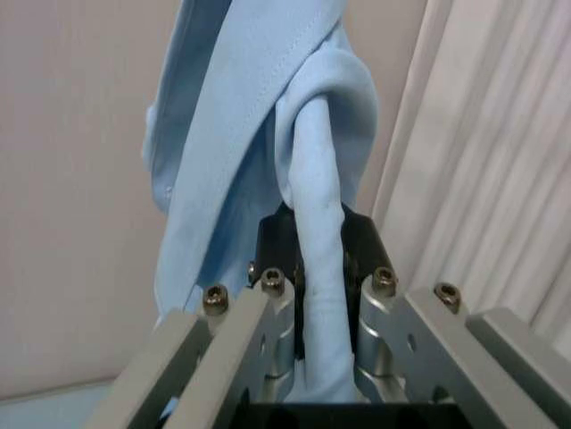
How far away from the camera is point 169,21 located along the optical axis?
426 mm

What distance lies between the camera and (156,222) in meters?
0.509
